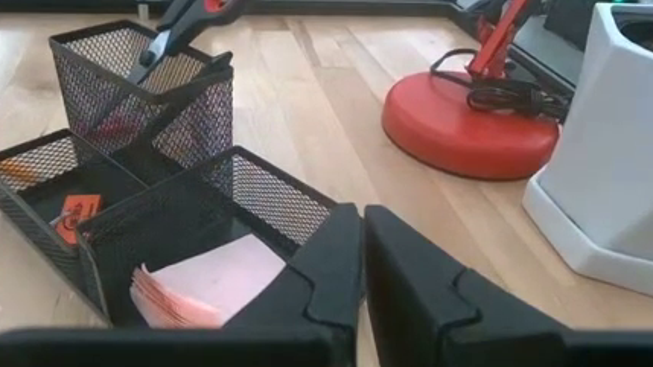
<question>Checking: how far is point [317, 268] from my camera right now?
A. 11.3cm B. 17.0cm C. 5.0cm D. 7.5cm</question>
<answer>D</answer>
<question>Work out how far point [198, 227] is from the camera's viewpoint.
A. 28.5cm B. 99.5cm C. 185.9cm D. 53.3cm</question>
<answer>A</answer>
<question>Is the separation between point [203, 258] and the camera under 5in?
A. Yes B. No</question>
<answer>B</answer>
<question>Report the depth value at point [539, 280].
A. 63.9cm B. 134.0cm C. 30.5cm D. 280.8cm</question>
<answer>C</answer>
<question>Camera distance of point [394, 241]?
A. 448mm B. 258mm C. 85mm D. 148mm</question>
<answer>C</answer>
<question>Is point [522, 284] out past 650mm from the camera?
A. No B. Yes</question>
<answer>A</answer>
